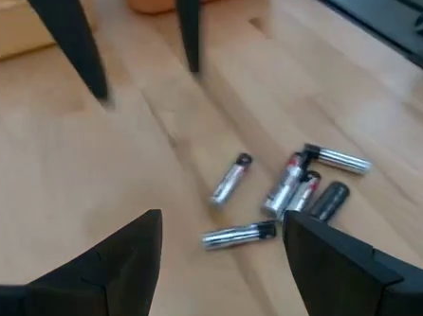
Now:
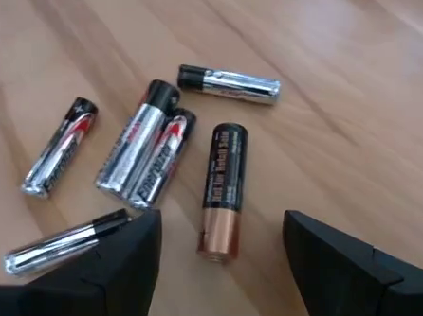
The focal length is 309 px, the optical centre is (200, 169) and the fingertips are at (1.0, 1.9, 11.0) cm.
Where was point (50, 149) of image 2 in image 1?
[227, 179]
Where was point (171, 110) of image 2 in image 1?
[306, 169]
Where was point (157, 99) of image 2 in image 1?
[299, 162]
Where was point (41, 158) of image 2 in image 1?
[222, 183]
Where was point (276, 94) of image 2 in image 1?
[367, 169]
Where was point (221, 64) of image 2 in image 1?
[329, 147]
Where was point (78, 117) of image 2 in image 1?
[243, 164]
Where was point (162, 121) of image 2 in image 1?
[301, 175]
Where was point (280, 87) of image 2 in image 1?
[370, 166]
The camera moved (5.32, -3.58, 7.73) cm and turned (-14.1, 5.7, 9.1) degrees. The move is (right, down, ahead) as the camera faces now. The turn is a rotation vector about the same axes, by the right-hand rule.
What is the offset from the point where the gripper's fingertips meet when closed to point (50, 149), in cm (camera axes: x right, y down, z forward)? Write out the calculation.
Same point in image 1: (227, 179)
Lens distortion: small
Without the rotation = (227, 179) rotated by (14.1, -5.7, -9.1) degrees = (192, 100)
Disparity in x = 192 − 50 = 142 px
Pixels from centre = 192 − 200 = -8 px
Depth = (focal length × move right − pixels from centre × move ahead) ÷ disparity = (309 × 5.32 − (-8) × 7.73) ÷ 142 = (1643.88 − (-61.84)) ÷ 142 = 1705.72 ÷ 142 = 12.0 cm
Right of the camera = (x − centre x) × depth ÷ focal length = (50 − 200) × 12.0 ÷ 309 = -5.8 cm
Down from the camera = (y − centre y) × depth ÷ focal length = (149 − 169) × 12.0 ÷ 309 = -0.8 cm
Offset = (right, down, depth) − fingertips = (-5.8, -0.8, 12.0) − (1.0, 1.9, 11.0) = (-6.8, -2.7, 1.0) cm
Would the fingertips close on that exact spot? no
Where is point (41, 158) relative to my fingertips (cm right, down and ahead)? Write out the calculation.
Same point in image 1: (222, 183)
Lens distortion: small
Without the rotation = (222, 183) rotated by (14.1, -5.7, -9.1) degrees = (187, 105)
Disparity in x = 187 − 41 = 146 px
Pixels from centre = 187 − 200 = -13 px
Depth = (focal length × move right − pixels from centre × move ahead) ÷ disparity = (309 × 5.32 − (-13) × 7.73) ÷ 146 = (1643.88 − (-100.49)) ÷ 146 = 1744.37 ÷ 146 = 11.9 cm
Right of the camera = (x − centre x) × depth ÷ focal length = (41 − 200) × 11.9 ÷ 309 = -6.1 cm
Down from the camera = (y − centre y) × depth ÷ focal length = (158 − 169) × 11.9 ÷ 309 = -0.4 cm
Offset = (right, down, depth) − fingertips = (-6.1, -0.4, 11.9) − (1.0, 1.9, 11.0) = (-7.1, -2.3, 0.9) cm
Would the fingertips close on that exact spot? no
